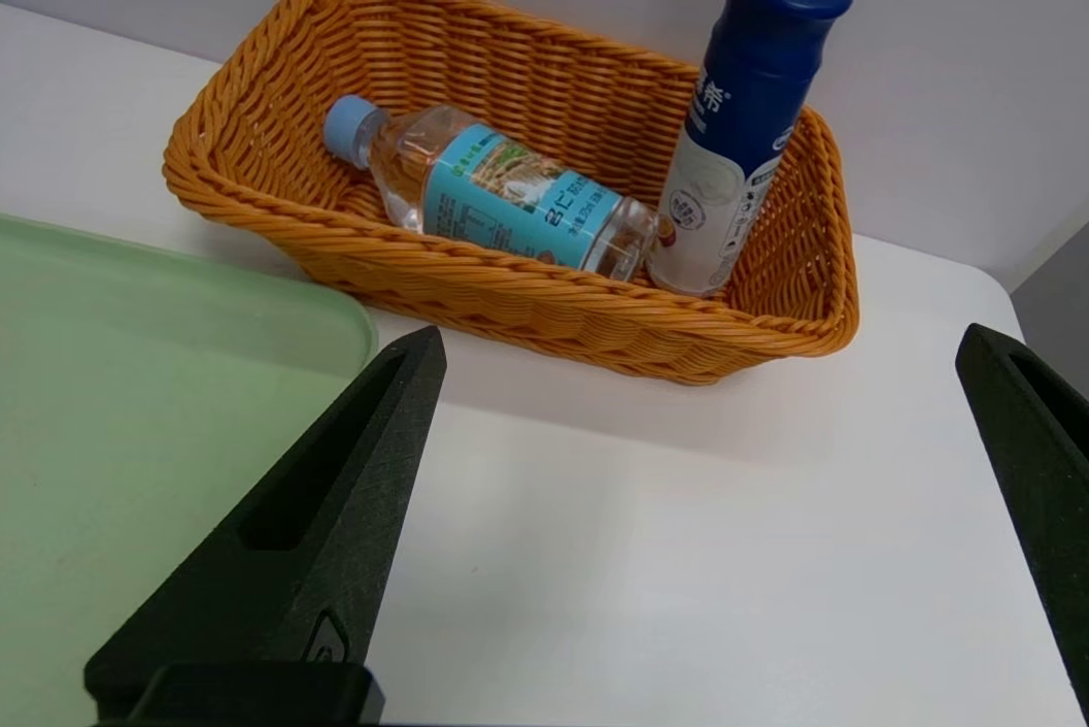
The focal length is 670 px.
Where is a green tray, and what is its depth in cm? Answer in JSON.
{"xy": [166, 362], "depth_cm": 29.0}
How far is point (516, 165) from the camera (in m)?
0.32
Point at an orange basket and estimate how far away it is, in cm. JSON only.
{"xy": [574, 91], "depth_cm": 38.8}
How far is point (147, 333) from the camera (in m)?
0.29
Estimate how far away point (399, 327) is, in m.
0.34
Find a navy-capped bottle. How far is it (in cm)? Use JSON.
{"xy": [771, 32], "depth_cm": 24.9}
